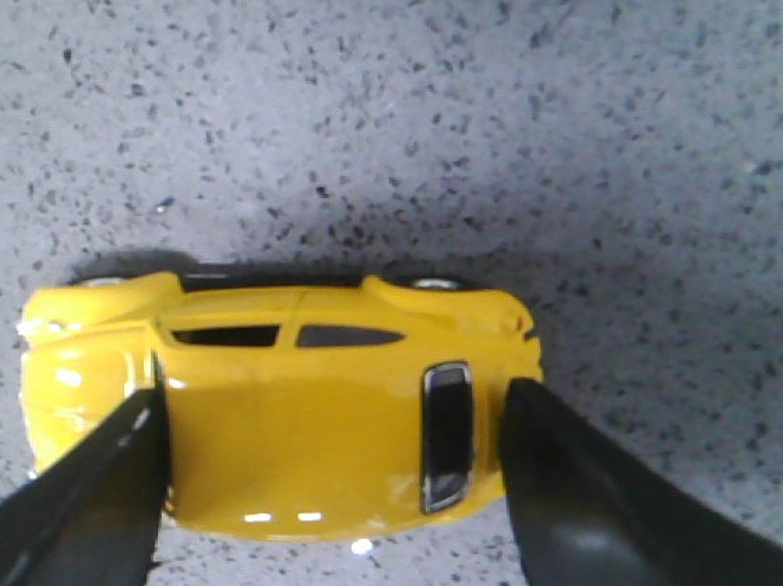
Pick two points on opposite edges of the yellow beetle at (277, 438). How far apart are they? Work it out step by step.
Actual size ≈ 4.2 cm
Opposite edges: (276, 538), (281, 286)
Size in pixels = √((281 - 276)² + (538 - 286)²) = 252 px
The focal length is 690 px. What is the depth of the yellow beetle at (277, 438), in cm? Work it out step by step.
Distance = focal length · actual size / size in pixels = 690 · 4.2 / 252 = 11.5 cm
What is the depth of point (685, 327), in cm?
14.3
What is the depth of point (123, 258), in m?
0.152
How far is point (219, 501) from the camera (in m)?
0.108
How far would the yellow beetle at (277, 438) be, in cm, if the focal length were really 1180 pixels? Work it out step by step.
Distance = focal length · actual size / size in pixels = 1180 · 4.2 / 252 = 19.7 cm
